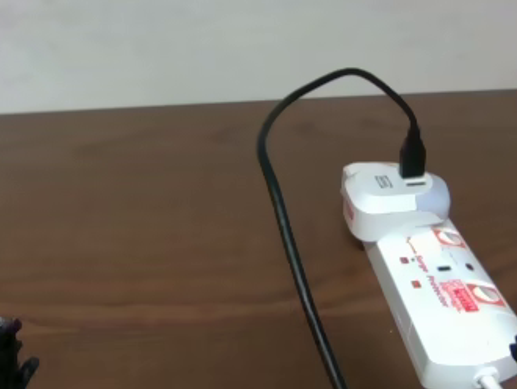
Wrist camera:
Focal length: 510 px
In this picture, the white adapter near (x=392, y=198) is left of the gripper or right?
Going by the photo, right.
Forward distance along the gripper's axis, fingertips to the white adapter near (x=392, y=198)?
About 9.2 inches.
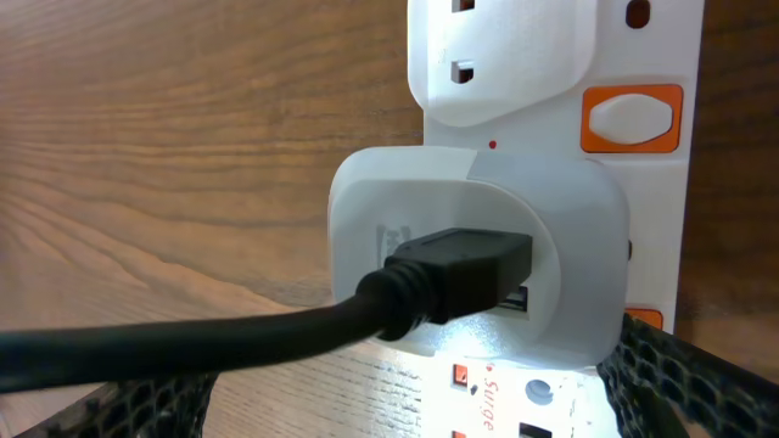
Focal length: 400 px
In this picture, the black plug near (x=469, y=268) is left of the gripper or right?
Going by the photo, right.
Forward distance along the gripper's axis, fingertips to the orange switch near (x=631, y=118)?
About 0.8 inches.
